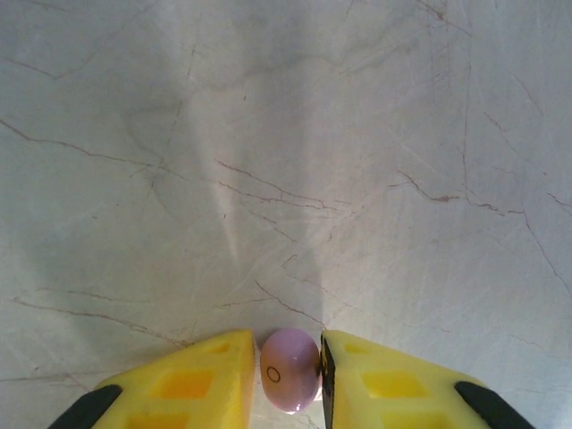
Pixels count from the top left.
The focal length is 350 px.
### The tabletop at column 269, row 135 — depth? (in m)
0.083m.

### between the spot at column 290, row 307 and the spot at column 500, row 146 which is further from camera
The spot at column 500, row 146.

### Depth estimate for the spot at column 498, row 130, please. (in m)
0.118m.

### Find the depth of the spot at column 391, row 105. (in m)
0.097m.

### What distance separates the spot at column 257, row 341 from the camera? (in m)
0.094m.

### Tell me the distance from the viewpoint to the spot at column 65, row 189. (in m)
0.068m.

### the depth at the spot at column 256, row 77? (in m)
0.079m.

